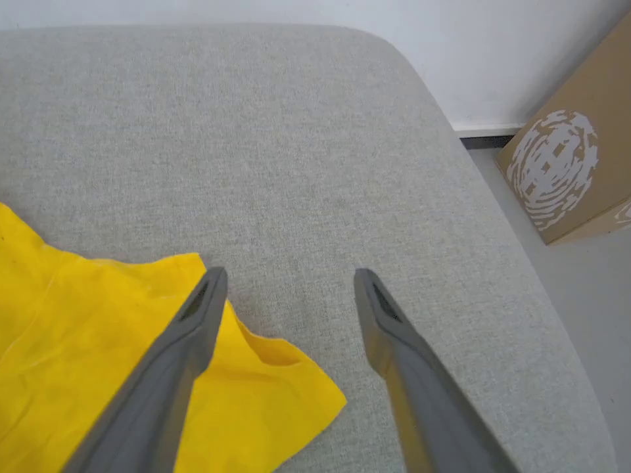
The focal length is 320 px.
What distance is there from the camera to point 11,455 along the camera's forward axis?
11.6 centimetres

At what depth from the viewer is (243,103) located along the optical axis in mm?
251

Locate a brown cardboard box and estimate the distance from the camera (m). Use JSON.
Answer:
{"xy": [608, 158], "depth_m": 0.561}

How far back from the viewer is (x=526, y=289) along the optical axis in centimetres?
22.9

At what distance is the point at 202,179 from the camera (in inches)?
8.00

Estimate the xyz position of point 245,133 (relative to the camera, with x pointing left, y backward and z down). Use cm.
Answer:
(5.1, -23.3, -7.5)

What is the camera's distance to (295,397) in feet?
0.50

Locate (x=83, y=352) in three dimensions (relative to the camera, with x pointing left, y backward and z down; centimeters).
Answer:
(10.6, -13.9, 5.3)

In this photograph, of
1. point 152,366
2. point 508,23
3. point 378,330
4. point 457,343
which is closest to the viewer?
point 152,366

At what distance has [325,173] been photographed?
0.753 ft

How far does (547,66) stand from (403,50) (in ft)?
1.07

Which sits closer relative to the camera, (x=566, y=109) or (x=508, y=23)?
(x=508, y=23)

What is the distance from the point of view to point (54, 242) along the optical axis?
0.16 metres

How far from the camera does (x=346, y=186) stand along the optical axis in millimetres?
227

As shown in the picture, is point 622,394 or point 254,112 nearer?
point 254,112

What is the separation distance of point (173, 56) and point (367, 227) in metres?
0.22

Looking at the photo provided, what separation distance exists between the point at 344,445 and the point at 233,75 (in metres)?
0.27

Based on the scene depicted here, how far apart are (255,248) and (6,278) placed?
4.87 inches
